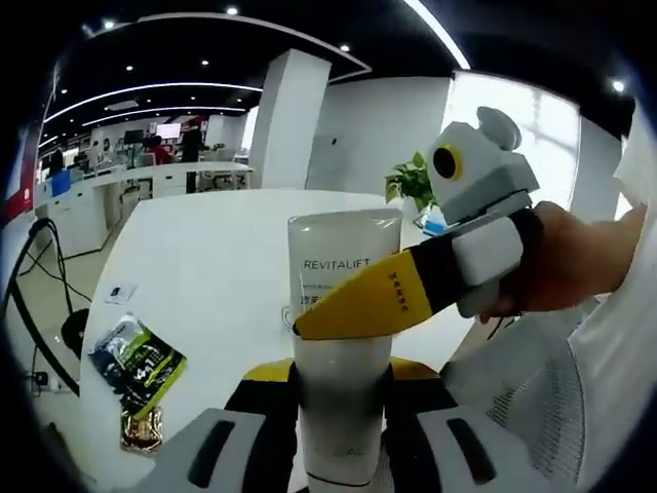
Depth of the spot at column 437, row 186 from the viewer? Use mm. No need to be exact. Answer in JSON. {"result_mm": 140}
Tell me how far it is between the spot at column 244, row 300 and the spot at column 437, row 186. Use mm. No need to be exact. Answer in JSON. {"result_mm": 320}
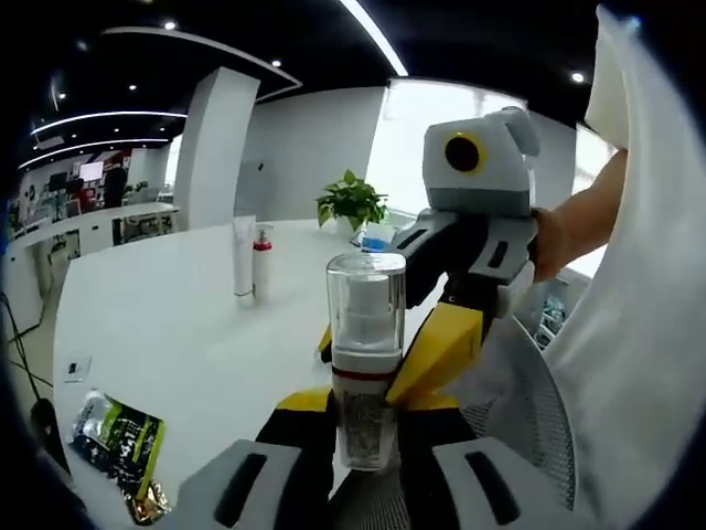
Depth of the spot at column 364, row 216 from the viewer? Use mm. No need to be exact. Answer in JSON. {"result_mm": 1202}
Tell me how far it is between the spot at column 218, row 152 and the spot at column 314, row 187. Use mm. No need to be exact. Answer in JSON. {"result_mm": 1367}
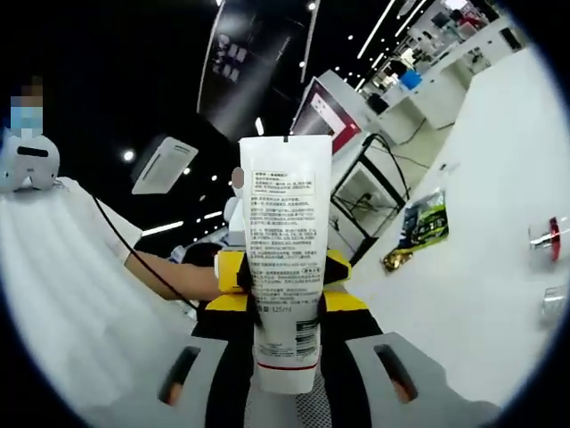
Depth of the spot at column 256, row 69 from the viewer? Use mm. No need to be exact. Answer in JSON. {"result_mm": 493}
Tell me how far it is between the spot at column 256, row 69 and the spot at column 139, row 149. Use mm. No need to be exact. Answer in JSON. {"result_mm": 2210}
